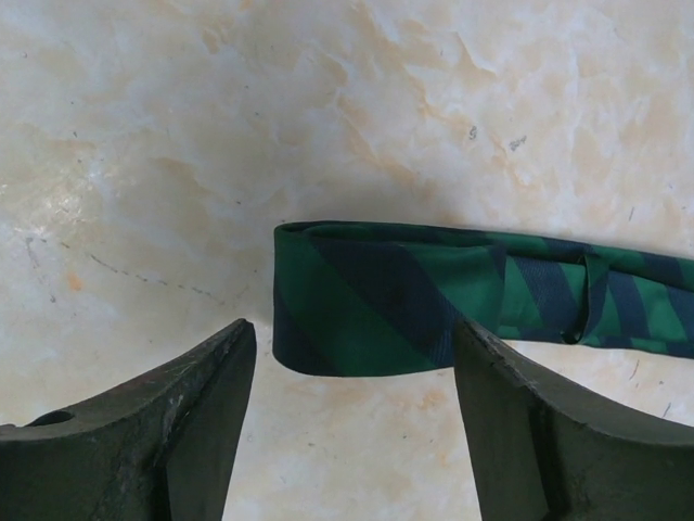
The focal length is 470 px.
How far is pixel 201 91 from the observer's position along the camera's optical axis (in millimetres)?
167

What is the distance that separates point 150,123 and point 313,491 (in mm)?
173

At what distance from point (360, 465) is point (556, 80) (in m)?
0.206

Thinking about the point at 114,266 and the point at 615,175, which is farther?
the point at 615,175

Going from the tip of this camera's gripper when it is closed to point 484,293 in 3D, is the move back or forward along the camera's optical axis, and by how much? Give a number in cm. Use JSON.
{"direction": "forward", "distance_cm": 2.0}

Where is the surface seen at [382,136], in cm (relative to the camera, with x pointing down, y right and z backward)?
(-5.1, 1.5, -19.3)

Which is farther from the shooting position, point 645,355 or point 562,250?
point 645,355

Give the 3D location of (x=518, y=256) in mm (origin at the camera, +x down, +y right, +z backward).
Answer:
(-2, 83, -222)

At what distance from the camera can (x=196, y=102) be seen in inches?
6.57

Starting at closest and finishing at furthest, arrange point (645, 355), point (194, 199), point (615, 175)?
1. point (194, 199)
2. point (615, 175)
3. point (645, 355)

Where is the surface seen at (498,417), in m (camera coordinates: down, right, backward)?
(0.035, 0.033, -0.102)

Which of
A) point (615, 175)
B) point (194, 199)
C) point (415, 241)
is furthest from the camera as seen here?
point (615, 175)

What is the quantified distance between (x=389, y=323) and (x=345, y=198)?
0.063 metres

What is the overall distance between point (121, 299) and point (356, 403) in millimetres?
110

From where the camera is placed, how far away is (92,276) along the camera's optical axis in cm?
16.7

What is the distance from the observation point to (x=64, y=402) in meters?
0.173

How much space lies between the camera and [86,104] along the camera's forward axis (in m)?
0.156

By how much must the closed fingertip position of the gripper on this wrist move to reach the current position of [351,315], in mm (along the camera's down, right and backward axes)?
(-4, 0, -2)

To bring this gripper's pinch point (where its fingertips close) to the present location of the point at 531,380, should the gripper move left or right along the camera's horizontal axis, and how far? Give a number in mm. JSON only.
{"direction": "right", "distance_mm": 35}

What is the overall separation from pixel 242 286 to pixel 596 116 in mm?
192

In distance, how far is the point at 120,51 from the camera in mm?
156

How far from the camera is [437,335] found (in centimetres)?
15.9

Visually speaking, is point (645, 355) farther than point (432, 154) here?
Yes

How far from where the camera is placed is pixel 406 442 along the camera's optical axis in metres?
0.232

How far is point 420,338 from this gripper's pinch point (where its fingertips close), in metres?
0.024

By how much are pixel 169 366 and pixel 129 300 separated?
82 mm

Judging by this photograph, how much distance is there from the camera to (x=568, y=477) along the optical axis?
67mm
